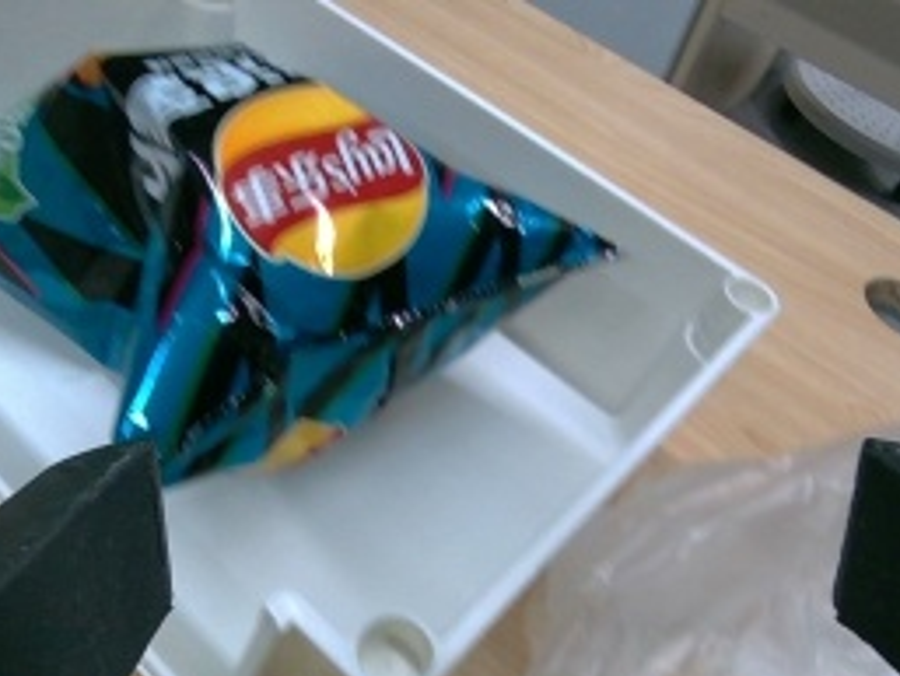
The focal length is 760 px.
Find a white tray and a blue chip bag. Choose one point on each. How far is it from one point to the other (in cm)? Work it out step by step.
White tray: pixel (432, 541), depth: about 25.9 cm
Blue chip bag: pixel (253, 225), depth: about 18.4 cm
Offset across the image: about 9.8 cm
Depth offset = 25.9 - 18.4 = 7.5 cm
Straight-line distance = sqrt(offset across the image^2 + depth offset^2) = sqrt(9.8^2 + 7.5^2) = 12.3 cm
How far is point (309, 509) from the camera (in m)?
0.26
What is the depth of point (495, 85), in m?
0.46
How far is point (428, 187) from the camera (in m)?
0.21
